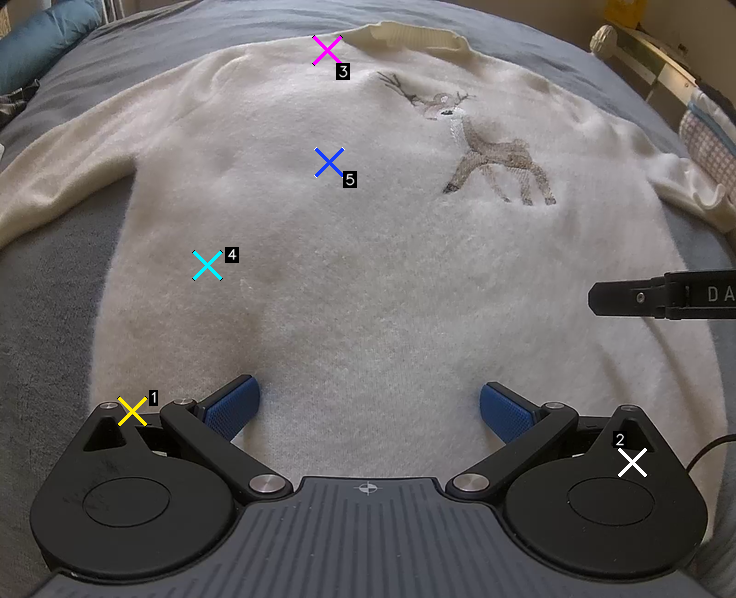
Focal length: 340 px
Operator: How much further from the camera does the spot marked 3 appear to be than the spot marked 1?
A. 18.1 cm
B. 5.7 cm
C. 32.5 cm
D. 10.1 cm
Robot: A
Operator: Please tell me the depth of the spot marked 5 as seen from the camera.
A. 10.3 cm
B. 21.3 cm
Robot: B
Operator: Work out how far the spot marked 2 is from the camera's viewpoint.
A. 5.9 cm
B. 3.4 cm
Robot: A
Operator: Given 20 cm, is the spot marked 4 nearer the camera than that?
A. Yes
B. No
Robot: A
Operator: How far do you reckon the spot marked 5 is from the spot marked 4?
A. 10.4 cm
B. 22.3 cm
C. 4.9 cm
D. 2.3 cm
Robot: A
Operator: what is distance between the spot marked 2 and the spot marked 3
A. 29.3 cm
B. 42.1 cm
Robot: B
